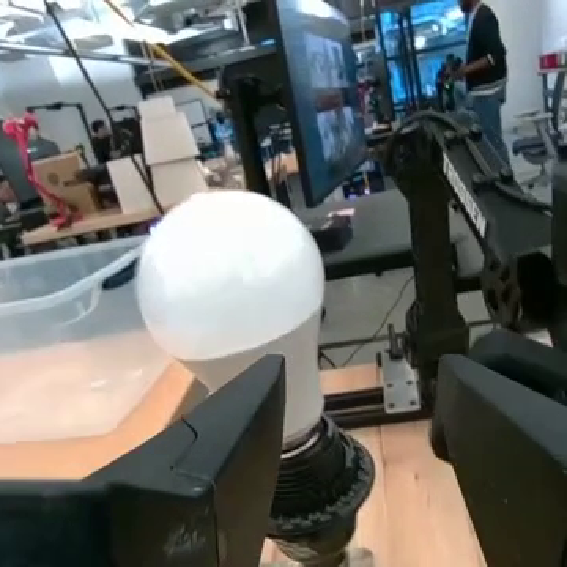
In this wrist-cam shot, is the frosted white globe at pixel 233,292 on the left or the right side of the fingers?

left

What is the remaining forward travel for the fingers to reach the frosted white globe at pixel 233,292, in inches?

roughly 1.6 in

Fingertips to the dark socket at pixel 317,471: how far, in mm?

roughly 94 mm

